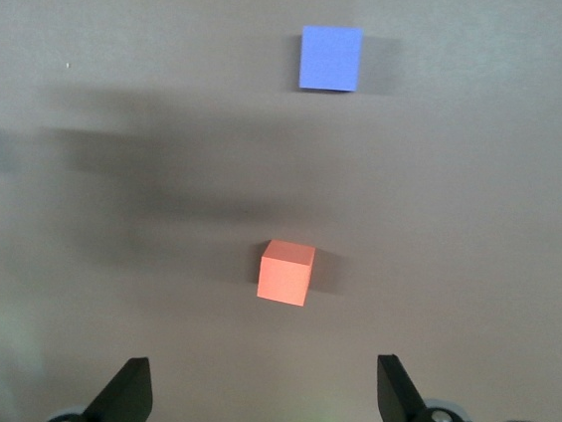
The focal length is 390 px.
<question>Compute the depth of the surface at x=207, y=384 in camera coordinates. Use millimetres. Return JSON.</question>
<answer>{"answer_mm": 653}</answer>
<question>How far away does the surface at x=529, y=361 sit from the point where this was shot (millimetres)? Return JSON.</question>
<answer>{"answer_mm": 524}</answer>
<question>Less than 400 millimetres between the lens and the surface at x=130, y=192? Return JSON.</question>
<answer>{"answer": false}</answer>
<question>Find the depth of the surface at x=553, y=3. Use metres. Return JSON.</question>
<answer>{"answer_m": 0.394}</answer>
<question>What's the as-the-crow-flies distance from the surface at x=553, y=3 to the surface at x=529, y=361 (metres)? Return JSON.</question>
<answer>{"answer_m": 0.452}</answer>
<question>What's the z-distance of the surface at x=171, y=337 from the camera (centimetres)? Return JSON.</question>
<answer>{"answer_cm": 63.5}</answer>
